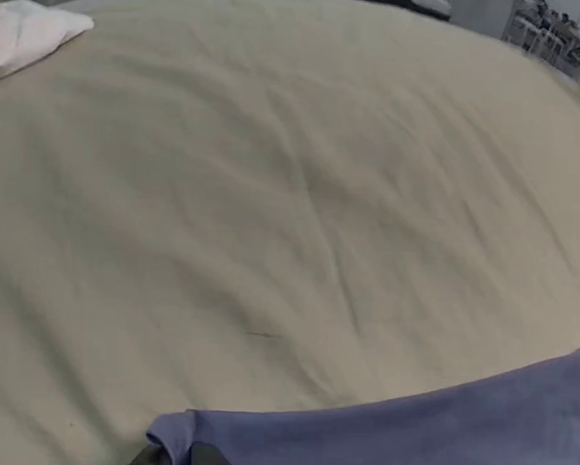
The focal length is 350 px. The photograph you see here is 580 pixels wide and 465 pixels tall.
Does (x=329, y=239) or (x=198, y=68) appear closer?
(x=329, y=239)

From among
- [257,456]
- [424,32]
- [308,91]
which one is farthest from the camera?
[424,32]

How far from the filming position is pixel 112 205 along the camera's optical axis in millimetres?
170

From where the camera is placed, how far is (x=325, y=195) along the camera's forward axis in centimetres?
20.4

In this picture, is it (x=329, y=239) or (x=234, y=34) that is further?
(x=234, y=34)

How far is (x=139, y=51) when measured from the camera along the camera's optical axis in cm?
30.7

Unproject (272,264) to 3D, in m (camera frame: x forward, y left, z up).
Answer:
(0.166, 0.008, -0.015)

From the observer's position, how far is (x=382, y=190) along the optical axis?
0.218m

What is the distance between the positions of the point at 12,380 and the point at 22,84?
0.979 ft

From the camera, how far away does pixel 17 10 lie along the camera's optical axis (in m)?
0.320

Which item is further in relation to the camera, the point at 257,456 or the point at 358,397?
the point at 358,397

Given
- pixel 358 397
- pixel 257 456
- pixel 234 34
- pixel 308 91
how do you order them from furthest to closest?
pixel 234 34
pixel 308 91
pixel 358 397
pixel 257 456

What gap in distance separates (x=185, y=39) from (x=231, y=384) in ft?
1.147

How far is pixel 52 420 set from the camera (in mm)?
98

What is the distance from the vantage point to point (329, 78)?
31.1cm

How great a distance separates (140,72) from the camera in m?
0.275

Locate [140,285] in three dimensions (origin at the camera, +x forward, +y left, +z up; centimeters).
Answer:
(14.4, 6.6, -2.3)

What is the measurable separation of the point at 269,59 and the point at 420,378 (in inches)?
11.62

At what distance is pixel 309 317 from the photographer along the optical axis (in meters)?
0.152

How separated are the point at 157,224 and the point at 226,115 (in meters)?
0.110

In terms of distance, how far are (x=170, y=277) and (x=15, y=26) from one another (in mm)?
412

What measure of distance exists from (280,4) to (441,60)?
24.2cm

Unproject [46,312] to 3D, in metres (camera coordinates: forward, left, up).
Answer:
(0.125, 0.107, -0.033)
